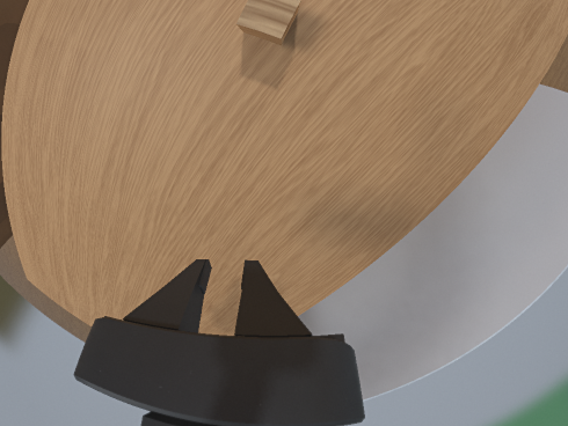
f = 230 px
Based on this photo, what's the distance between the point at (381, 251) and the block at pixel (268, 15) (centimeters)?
Around 28.3cm.

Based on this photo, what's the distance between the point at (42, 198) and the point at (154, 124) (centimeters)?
Around 27.1cm.

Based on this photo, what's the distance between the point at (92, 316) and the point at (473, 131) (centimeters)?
Around 82.8cm.

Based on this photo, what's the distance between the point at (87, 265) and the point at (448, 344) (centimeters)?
Around 67.3cm.

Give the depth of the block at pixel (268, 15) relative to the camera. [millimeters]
It's 118mm away.

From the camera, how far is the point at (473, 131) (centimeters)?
18.9cm or so.

